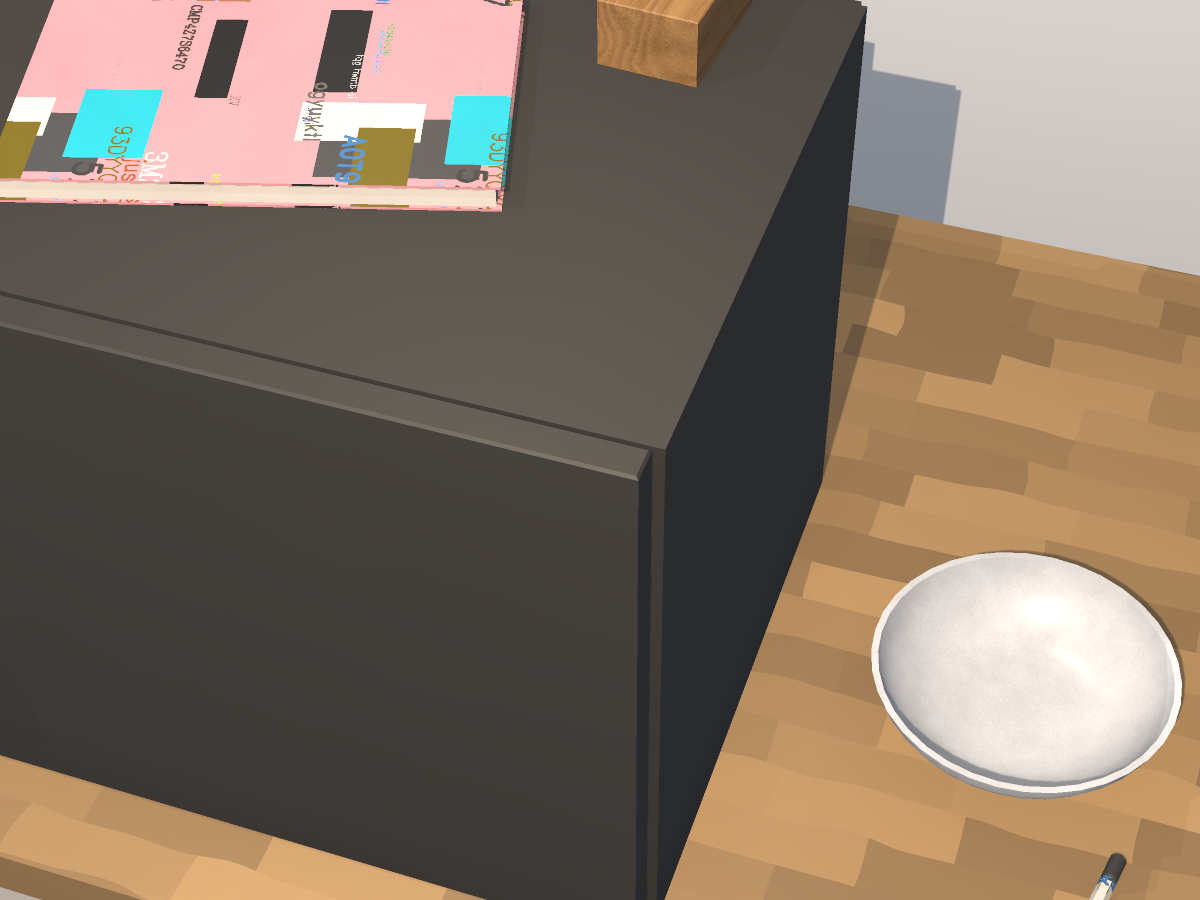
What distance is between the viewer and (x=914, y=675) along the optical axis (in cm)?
94.6

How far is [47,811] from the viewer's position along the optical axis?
911mm

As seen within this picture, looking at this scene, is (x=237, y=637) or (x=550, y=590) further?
(x=237, y=637)

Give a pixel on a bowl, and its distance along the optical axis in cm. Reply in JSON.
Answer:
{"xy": [1026, 675], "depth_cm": 95.4}

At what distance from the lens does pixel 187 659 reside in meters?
0.825

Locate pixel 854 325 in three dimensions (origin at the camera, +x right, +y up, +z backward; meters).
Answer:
(0.135, 0.066, -1.125)

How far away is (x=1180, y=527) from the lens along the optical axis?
3.351 feet

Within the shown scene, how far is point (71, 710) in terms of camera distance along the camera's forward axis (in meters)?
0.882

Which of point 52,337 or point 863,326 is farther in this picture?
point 863,326

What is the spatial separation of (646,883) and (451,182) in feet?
0.965

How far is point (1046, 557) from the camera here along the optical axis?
964 millimetres

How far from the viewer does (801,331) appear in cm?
87.8

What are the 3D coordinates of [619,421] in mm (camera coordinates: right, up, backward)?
(6, 9, -685)

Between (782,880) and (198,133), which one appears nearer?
(198,133)

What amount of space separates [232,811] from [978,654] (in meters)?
0.338

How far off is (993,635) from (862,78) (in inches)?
25.93

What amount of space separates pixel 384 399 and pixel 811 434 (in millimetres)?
326

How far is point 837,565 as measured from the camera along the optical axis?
1006 mm
